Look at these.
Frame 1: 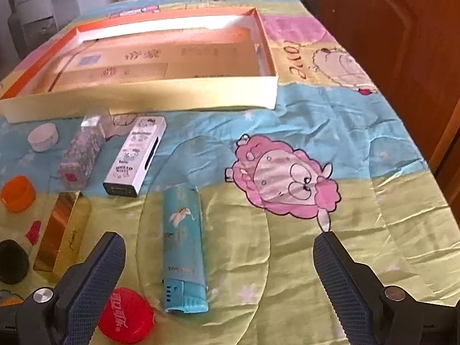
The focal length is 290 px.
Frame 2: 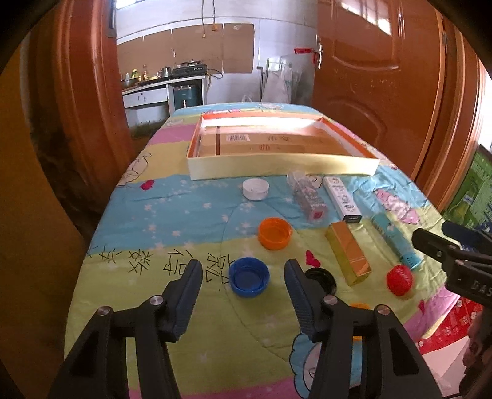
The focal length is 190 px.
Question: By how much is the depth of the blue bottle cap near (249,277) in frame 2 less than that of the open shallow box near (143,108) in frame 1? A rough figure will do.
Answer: 0.11 m

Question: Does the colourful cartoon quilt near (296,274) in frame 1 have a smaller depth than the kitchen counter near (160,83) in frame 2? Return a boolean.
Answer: true

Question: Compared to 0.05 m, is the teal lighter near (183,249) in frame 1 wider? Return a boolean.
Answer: false

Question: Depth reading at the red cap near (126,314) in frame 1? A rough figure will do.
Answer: 0.12 m

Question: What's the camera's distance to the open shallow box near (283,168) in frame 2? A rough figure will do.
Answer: 0.24 m

